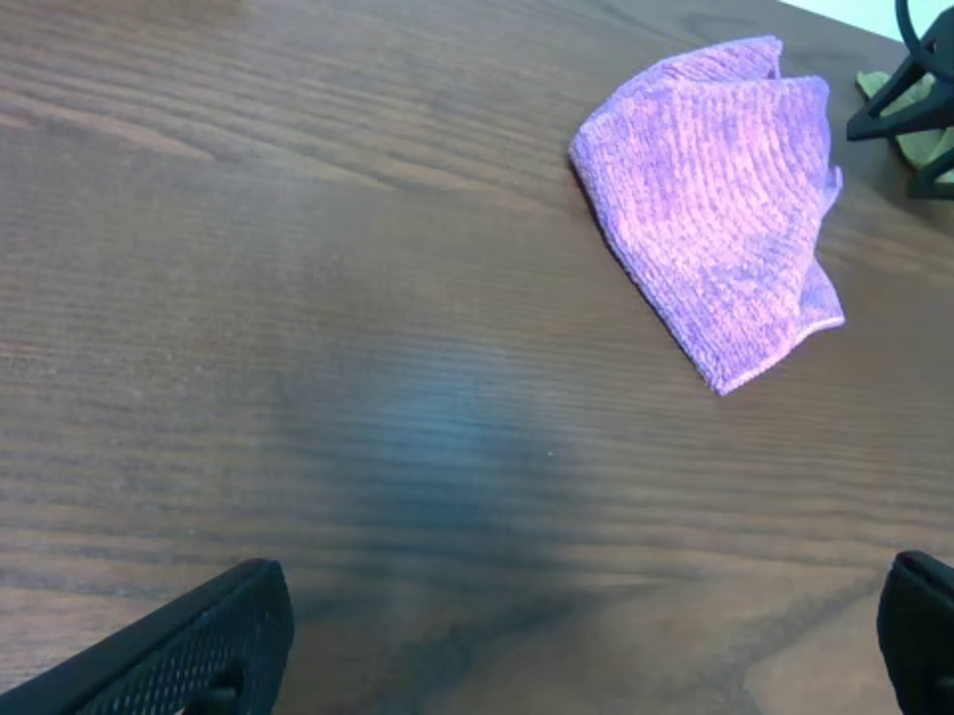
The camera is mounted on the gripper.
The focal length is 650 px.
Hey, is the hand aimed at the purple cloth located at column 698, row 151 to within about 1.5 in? nope
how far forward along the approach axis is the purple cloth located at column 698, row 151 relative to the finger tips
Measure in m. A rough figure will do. around 0.27 m
